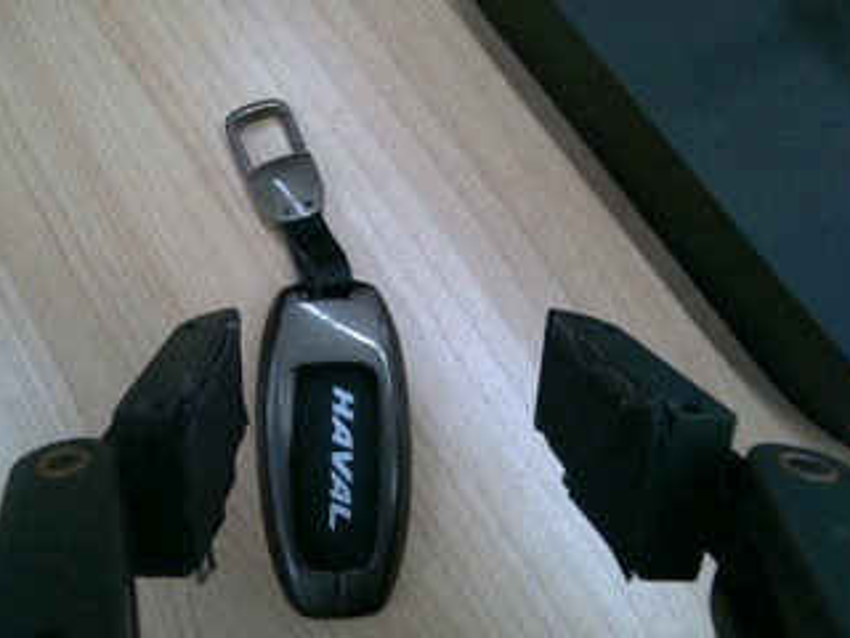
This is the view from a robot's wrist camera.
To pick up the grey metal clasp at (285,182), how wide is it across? I'd put it at 0.021 metres.
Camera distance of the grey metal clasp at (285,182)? Roughly 0.173 metres from the viewpoint.
